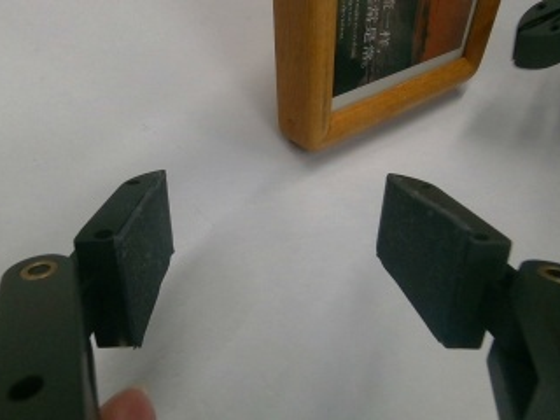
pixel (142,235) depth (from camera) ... 0.081m
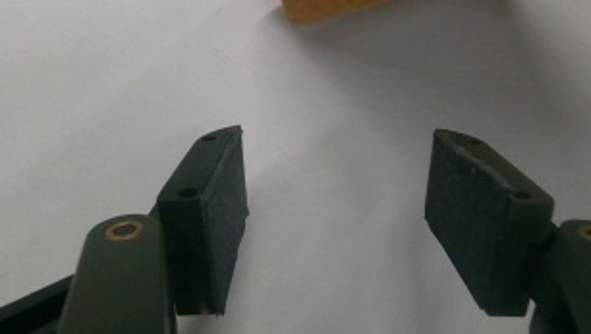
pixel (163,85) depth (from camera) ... 0.135m
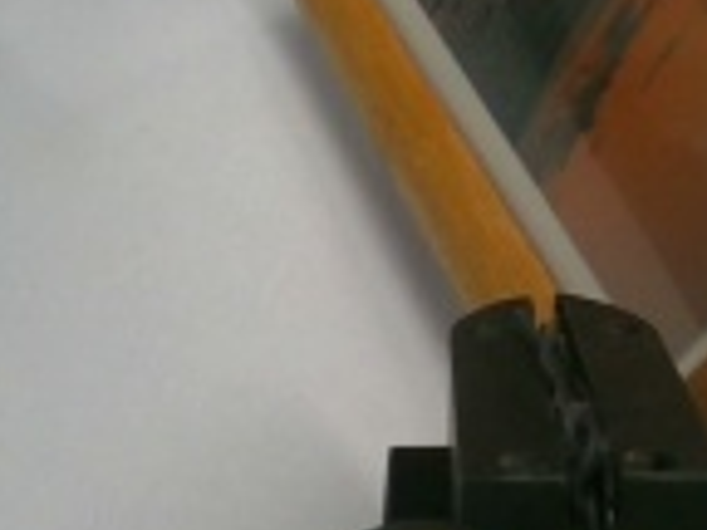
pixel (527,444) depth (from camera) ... 0.075m
